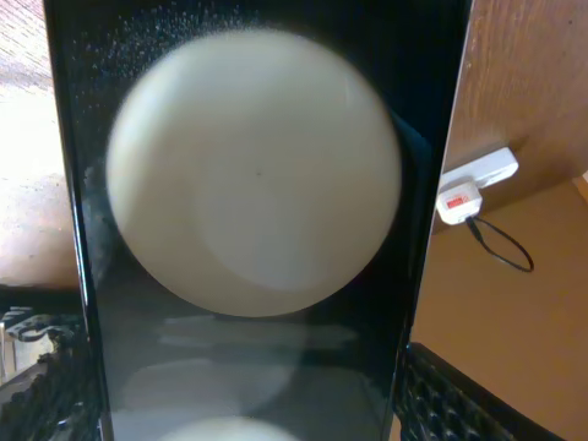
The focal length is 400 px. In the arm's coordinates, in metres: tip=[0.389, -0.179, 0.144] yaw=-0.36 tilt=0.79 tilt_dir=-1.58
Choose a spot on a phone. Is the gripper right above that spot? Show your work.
Phone: pixel (255, 221)
Where the gripper would land: (251, 361)
Gap right in the image ≈ 0.009 m
Gap up in the image ≈ 0.027 m
Image right, in the arm's axes = (cos(yaw), sin(yaw)) = (cos(-0.36), sin(-0.36)) = (0.936, -0.352)
Image up, in the arm's axes = (-sin(yaw), cos(yaw)) = (0.352, 0.936)
Move = gap right · image right + gap up · image up = 0.009 · (0.936, -0.352) + 0.027 · (0.352, 0.936) = (0.018, 0.022) m
Goal = tip + move = (0.389, -0.179) + (0.018, 0.022) = (0.407, -0.157) m
Length of the move = √(0.018² + 0.022²) = 0.028 m
Lined up (within 0.02 m)? 0.028 ≥ 0.02, so no
